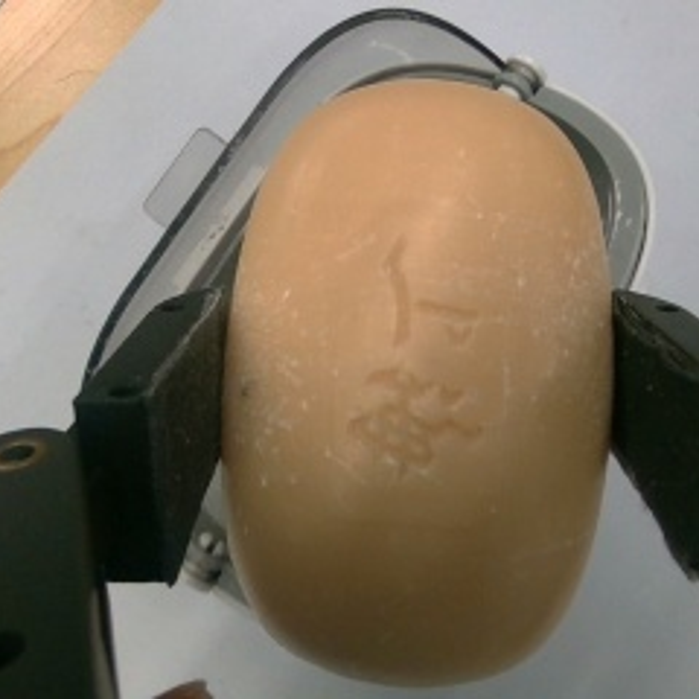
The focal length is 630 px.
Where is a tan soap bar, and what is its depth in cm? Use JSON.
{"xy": [417, 382], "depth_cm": 8.2}
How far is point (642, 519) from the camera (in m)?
0.168
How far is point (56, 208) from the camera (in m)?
0.191
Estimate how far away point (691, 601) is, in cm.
16.5
